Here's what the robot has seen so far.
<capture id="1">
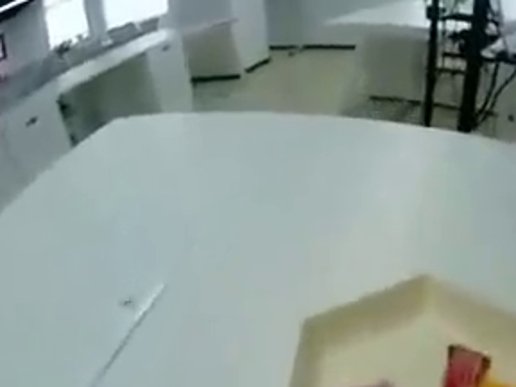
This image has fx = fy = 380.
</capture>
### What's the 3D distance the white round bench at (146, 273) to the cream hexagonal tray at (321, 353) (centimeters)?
24.3 cm

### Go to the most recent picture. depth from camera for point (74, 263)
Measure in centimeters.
48.5 cm

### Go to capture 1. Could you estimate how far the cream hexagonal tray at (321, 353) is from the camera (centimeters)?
27.4 cm

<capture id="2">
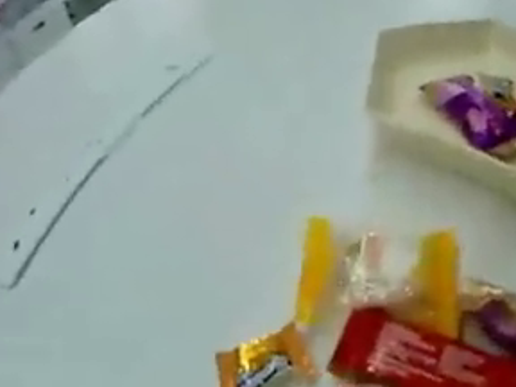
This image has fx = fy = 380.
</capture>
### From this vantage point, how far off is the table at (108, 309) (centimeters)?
20.0 cm

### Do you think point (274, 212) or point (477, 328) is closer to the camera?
Point (477, 328)

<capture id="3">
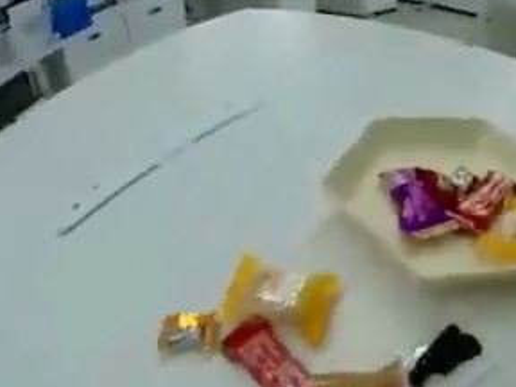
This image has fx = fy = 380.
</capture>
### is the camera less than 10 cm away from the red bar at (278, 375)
Nope

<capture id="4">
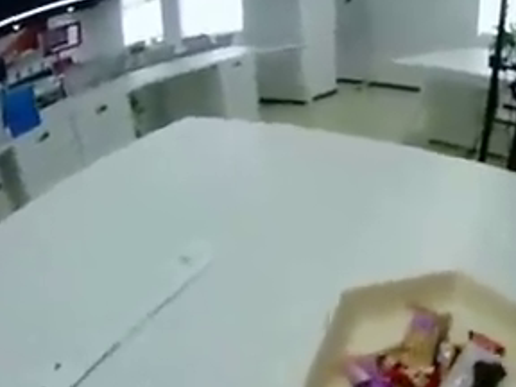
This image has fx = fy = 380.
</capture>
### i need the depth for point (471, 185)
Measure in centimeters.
54.2 cm

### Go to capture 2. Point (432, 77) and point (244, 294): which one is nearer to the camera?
Point (244, 294)

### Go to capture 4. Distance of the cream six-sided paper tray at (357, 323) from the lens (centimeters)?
31.1 cm

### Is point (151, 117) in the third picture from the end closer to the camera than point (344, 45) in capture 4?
Yep

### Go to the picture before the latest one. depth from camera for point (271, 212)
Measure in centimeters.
31.9 cm

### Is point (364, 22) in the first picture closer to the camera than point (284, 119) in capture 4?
Yep

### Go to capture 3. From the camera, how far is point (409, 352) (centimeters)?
19.7 cm

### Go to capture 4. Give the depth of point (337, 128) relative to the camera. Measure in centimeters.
333.2 cm

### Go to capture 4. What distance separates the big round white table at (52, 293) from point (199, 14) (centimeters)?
552.9 cm

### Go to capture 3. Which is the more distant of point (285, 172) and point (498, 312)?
Point (285, 172)

